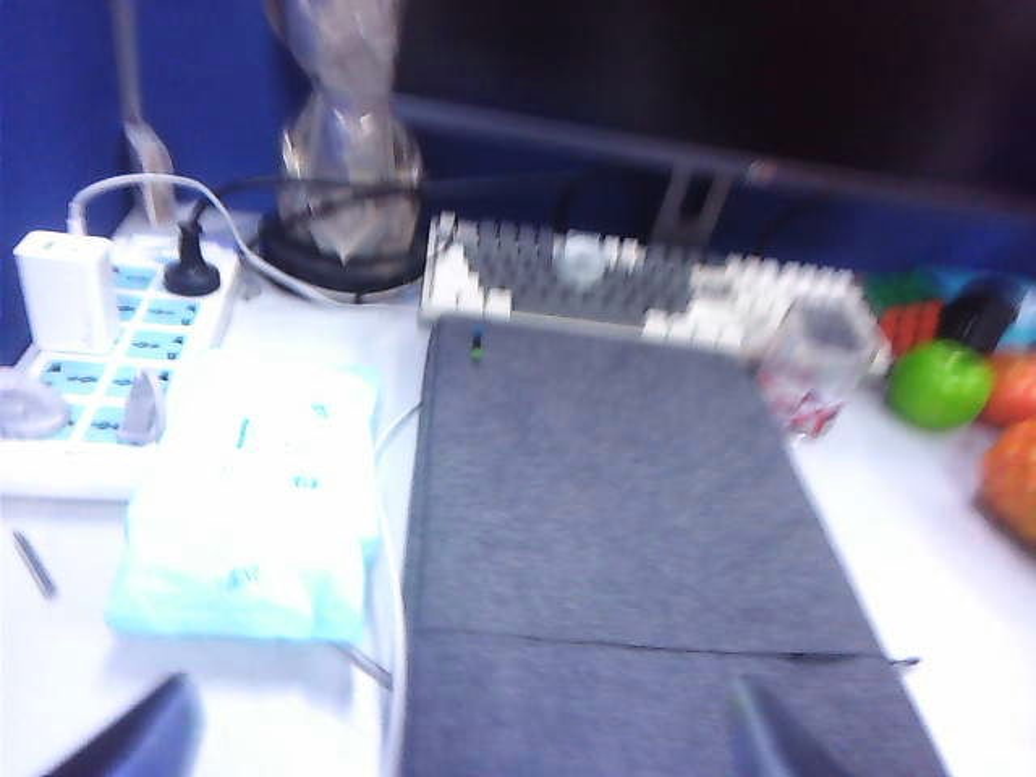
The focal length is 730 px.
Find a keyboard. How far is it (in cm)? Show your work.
Pixel: (502, 271)
Edge pixels: (428, 264), (873, 319)
Apparent span = √((873 − 428)² + (319 − 264)²) = 448 px
True span ≈ 43.5 cm
Distance = focal length × true span ÷ apparent span = 730 × 43.5 ÷ 448 = 70.9 cm
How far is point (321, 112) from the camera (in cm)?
59.1
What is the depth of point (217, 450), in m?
0.400
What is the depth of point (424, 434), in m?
0.497
